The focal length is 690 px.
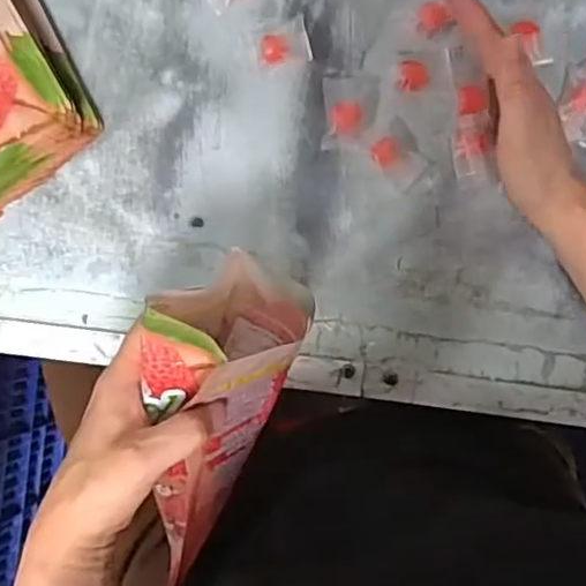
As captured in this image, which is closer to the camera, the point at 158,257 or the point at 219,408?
the point at 219,408

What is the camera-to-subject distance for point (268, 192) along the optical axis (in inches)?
20.48

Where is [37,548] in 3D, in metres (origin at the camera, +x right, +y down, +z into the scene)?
(-0.136, 0.135, 0.382)

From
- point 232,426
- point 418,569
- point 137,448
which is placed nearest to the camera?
point 137,448

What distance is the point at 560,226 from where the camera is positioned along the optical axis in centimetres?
42.4

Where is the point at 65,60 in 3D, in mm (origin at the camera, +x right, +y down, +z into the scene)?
(-174, -179, 518)

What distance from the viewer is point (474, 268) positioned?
0.501 meters

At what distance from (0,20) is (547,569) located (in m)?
0.534

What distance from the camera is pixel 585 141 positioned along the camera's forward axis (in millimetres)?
496

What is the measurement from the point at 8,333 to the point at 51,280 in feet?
0.166

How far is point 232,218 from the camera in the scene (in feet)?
1.715

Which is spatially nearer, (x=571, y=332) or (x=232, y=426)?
(x=232, y=426)

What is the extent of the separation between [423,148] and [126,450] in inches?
11.91

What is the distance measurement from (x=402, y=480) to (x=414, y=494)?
13mm

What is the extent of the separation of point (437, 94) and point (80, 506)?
36.7cm

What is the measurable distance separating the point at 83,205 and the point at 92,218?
1.2 cm

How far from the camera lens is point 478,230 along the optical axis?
500 mm

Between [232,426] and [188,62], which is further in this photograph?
[188,62]

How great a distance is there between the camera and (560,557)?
46.2 centimetres

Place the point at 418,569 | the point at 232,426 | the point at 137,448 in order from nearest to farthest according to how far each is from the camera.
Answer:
the point at 137,448
the point at 232,426
the point at 418,569

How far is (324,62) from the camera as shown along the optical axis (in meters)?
0.515

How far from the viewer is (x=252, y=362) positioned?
0.373 metres

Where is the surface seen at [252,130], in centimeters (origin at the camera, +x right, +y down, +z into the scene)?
(-3.1, -12.6, 52.3)
